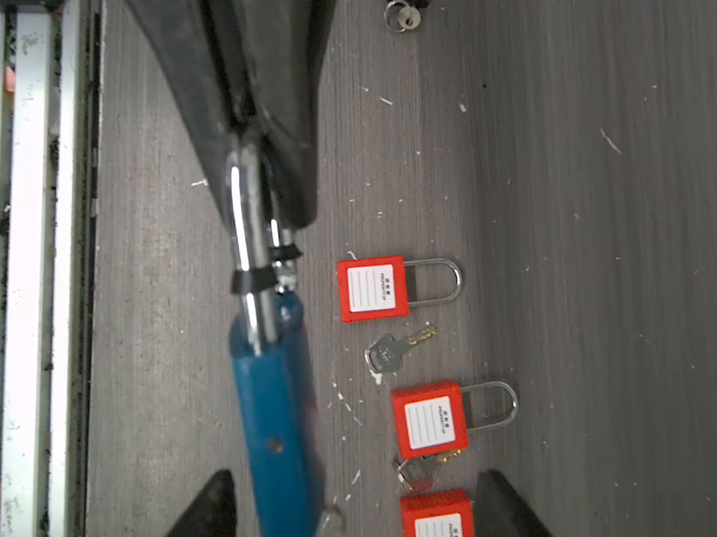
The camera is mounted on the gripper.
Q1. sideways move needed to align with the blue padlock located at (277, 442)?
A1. It comes to 1.4 centimetres left.

